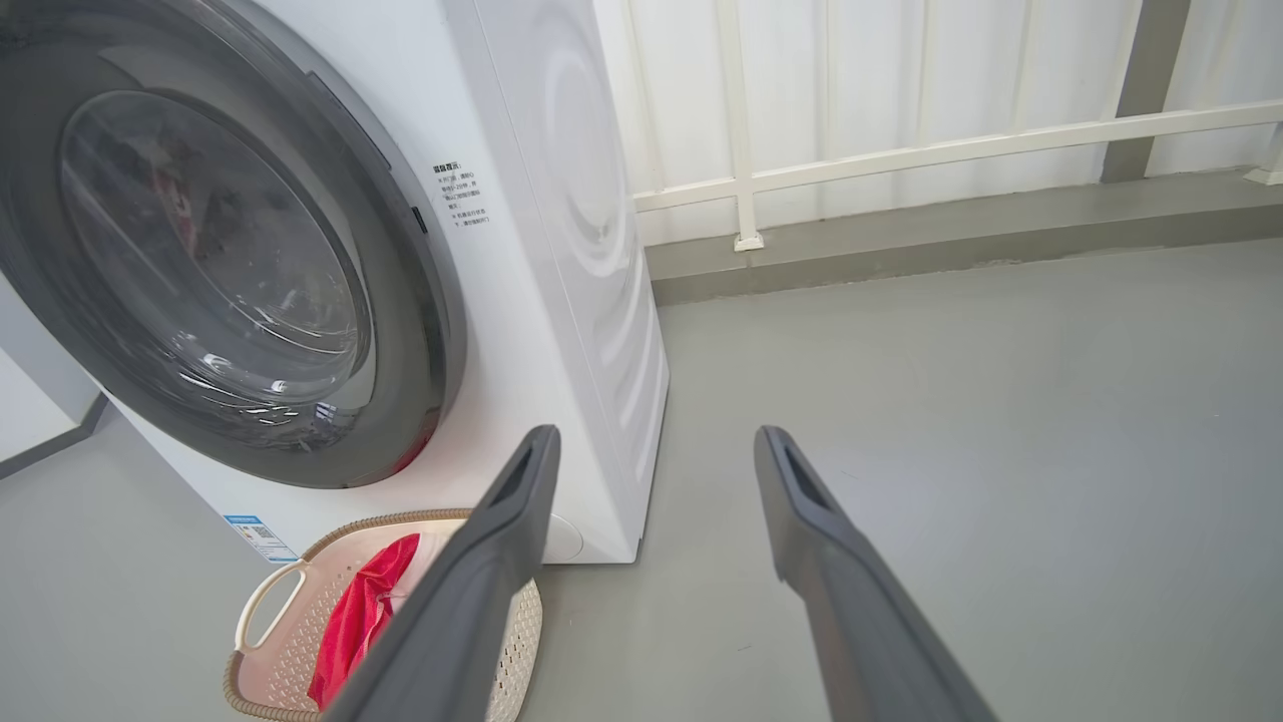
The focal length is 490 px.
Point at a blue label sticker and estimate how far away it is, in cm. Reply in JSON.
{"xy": [247, 524], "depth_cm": 72.2}
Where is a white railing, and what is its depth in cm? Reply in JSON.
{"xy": [1111, 128], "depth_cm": 104.4}
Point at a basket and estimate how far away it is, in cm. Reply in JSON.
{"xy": [269, 665], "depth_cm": 52.5}
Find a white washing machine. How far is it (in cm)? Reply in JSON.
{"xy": [349, 131], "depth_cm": 33.8}
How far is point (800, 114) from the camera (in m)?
1.208
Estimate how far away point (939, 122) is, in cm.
114.9
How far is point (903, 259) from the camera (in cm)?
114.1
